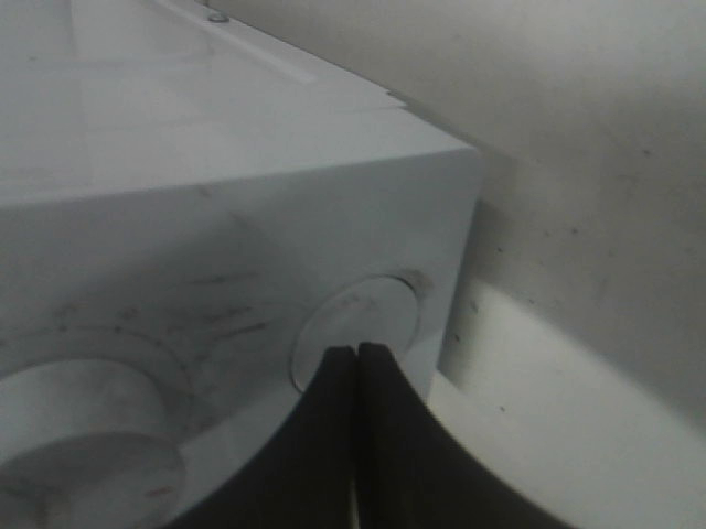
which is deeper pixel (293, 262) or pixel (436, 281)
Pixel (436, 281)
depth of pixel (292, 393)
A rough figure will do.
Approximately 0.12 meters
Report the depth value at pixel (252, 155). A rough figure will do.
Approximately 0.10 meters
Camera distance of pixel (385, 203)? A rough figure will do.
Approximately 0.11 meters
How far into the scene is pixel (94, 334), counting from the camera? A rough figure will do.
Approximately 0.09 meters
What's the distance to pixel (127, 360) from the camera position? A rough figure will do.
Approximately 0.10 meters
